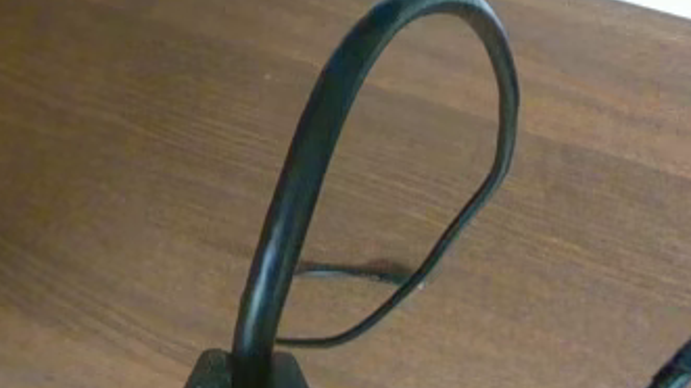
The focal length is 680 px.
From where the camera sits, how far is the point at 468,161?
0.575 meters

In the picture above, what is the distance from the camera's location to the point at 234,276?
53.4 cm

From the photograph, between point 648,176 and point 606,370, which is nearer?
point 606,370

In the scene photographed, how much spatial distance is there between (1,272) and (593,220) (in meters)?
0.477

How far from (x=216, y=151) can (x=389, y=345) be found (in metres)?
0.208

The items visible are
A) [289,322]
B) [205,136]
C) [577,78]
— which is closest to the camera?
[289,322]

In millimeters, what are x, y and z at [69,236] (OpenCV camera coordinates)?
(-225, 35, 533)

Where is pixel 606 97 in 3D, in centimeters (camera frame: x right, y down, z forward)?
(21.8, -8.3, 60.0)

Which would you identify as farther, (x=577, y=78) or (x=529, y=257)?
(x=577, y=78)

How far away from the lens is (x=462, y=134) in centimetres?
58.1

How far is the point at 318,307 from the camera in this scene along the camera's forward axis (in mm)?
533

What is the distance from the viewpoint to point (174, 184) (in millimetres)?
551

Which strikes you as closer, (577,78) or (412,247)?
(412,247)

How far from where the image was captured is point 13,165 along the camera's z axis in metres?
0.545

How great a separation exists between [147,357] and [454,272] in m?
0.246

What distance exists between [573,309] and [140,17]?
437mm

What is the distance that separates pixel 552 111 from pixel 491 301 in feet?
0.562

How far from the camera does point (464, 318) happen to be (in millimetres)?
540

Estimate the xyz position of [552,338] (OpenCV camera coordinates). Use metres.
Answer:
(0.153, 0.108, 0.540)

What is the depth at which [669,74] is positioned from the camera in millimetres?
610

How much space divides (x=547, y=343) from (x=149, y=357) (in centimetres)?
30.2

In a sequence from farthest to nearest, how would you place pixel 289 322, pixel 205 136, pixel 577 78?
pixel 577 78
pixel 205 136
pixel 289 322

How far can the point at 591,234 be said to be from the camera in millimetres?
565
